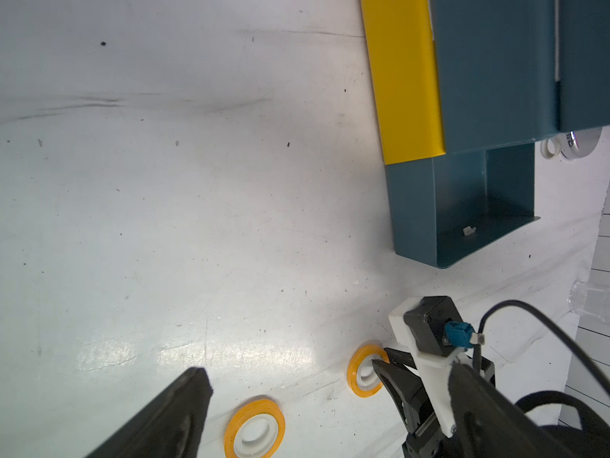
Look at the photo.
**Question:** How much farther off is point x=23, y=403 than point x=151, y=423?
**Answer:** Around 0.101 m, I think.

**Question:** In terms of distance from the camera, does point x=501, y=256 exceed point x=254, y=31? Yes or no?
**Answer:** Yes.

**Question:** Is point x=510, y=244 nearer the camera than point x=185, y=194, or is it the reverse?
**Answer:** It looks like point x=185, y=194 is nearer.

**Question:** What distance separates point x=485, y=199 from the camera?
**Answer:** Close to 0.361 m.

